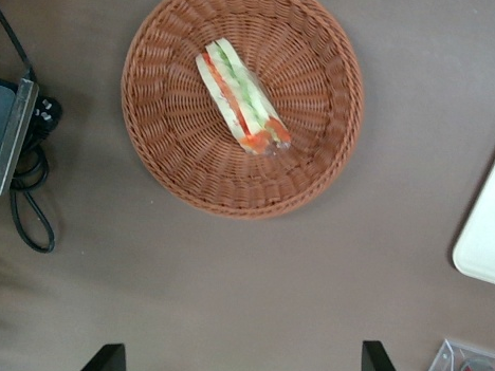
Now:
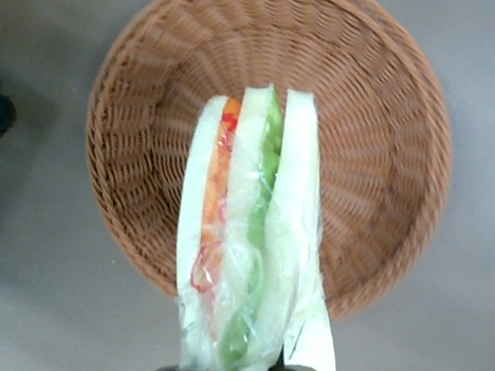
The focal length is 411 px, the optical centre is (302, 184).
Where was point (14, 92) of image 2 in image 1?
[59, 94]
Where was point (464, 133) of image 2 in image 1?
[372, 61]
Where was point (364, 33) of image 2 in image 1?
[291, 7]
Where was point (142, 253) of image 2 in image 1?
[175, 182]
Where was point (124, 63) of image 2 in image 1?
[140, 56]
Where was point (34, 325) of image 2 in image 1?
[103, 262]
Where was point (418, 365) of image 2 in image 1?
[377, 229]
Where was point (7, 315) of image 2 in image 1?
[82, 259]
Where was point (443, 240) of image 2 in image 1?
[374, 137]
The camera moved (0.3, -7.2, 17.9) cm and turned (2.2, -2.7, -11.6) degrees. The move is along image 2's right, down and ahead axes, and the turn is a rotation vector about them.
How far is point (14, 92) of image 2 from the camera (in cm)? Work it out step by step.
Match in image 1: (59, 94)
Lens distortion: small
Corrected for the turn = (59, 94) rotated by (-2.2, 2.7, 11.6) degrees = (107, 69)
Shift in x = 107 - 14 = 93 px
Pixels from centre = 107 - 302 = -195 px
Depth = (focal length × move right - pixels from centre × move ahead) / shift = (411 × 0.3 - (-195) × 17.9) / 93 = (123.3 - (-3490.5)) / 93 = 3613.8 / 93 = 38.9 cm
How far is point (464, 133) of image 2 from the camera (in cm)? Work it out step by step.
Match in image 1: (372, 61)
Lens distortion: small
Corrected for the turn = (372, 61) rotated by (-2.2, 2.7, 11.6) degrees = (413, 95)
Shift in x = 413 - 464 = -51 px
Pixels from centre = 413 - 302 = 111 px
Depth = (focal length × move right - pixels from centre × move ahead) / shift = (411 × 0.3 - 111 × 17.9) / (-51) = (123.3 - 1986.9) / (-51) = -1863.6 / (-51) = 36.5 cm
